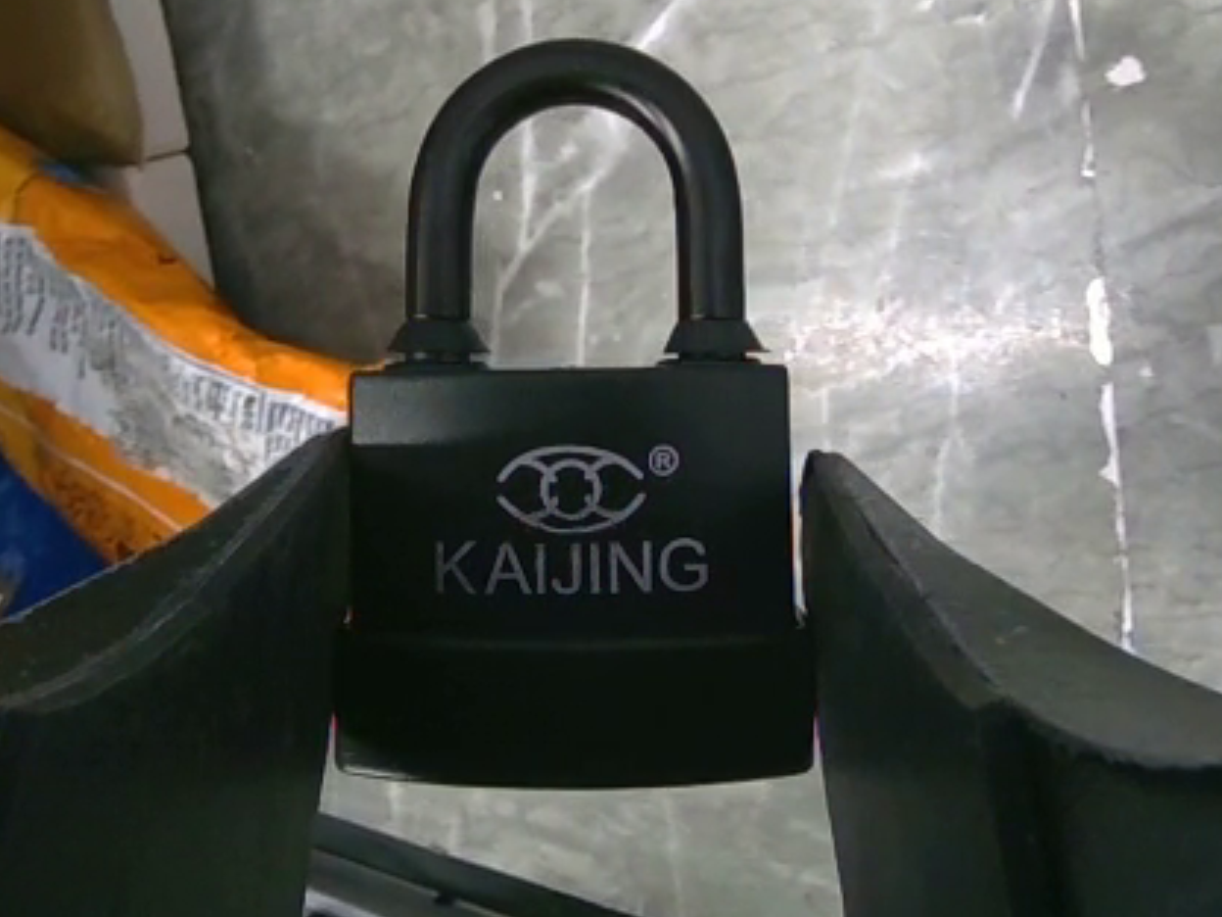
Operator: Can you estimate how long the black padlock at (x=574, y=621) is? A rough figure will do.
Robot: Lengthwise, the black padlock at (x=574, y=621) comes in at around 4 inches.
